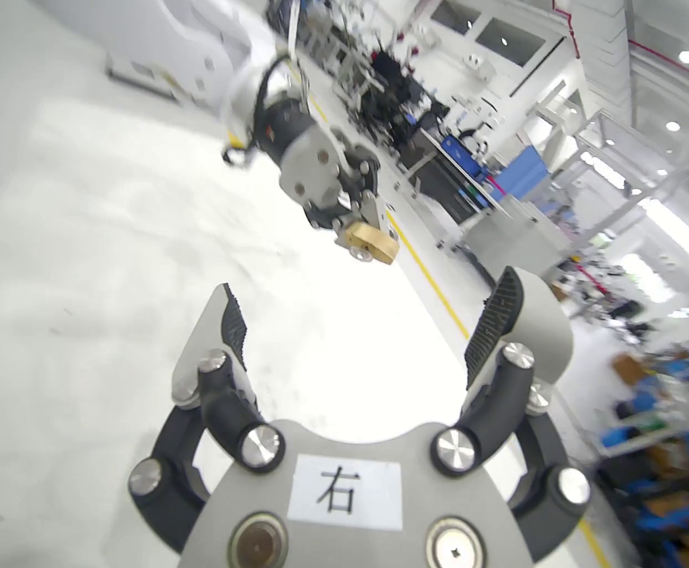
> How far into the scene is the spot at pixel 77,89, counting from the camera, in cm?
39.1 cm
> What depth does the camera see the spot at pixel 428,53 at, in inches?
220.6 in
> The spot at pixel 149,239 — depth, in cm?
30.5 cm
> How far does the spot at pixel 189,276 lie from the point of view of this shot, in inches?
12.0 in
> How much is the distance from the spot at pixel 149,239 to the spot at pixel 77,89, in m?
0.376 m
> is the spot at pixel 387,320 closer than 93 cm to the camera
yes
